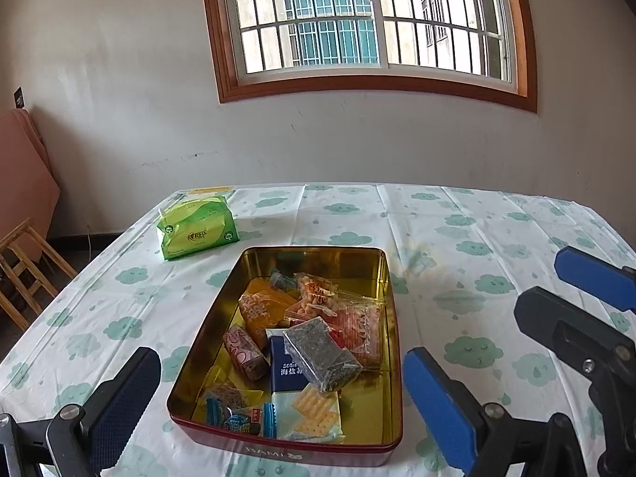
To tow the green tissue pack toward the nearer side edge of the picture, do you pull it left?
yes
From the camera's view, which side of the dark grey packet seen at <321, 353> should I push, left or right, to slide it toward the green tissue pack?
right
If a sonar at the camera pinged, whose echo would come back last, the blue cracker packet seen at <283, 369> or the green tissue pack?
the green tissue pack
Would a sticker reading 'bigger of the pair' be misplaced if it went on the green tissue pack rather than the dark grey packet seen at <321, 353>?
no
If told to leave out the wider object, which of the green tissue pack or the dark grey packet seen at <321, 353> would you keep?
the dark grey packet
